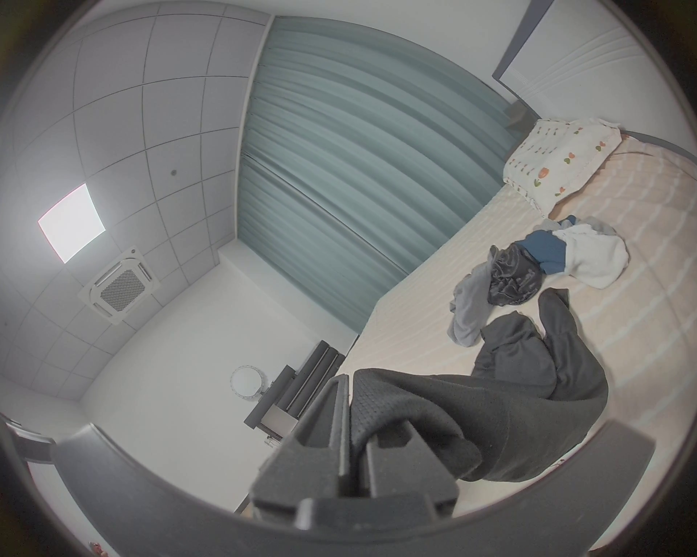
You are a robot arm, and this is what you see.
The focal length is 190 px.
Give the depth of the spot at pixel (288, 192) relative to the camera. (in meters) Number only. 2.02
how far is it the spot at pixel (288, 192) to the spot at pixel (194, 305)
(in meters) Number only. 2.48
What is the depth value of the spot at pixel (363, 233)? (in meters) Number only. 1.91
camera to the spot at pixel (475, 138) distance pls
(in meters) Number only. 0.96
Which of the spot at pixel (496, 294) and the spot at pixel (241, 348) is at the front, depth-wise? spot at pixel (496, 294)
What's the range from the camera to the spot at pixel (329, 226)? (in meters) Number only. 2.06
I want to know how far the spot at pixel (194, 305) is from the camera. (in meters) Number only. 2.62
